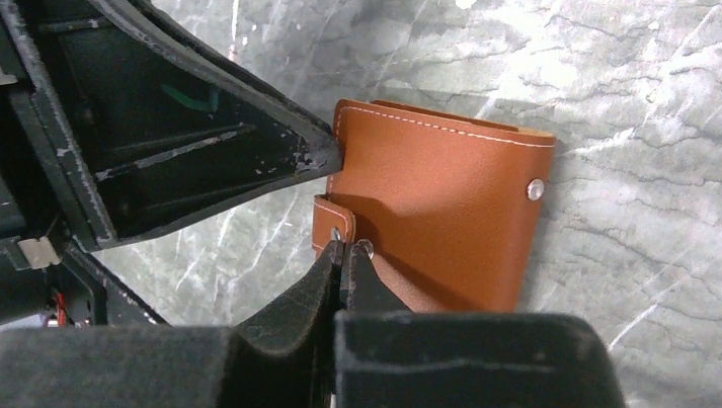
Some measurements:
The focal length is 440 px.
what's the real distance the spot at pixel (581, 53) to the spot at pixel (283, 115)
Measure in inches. 3.7 inches
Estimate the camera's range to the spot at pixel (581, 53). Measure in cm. 12.4 centimetres
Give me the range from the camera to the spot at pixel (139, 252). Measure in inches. 12.2 inches
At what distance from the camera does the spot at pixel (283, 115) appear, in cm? 14.6 centimetres
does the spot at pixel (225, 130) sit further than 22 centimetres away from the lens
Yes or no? no
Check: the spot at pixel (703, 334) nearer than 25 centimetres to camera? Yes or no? yes
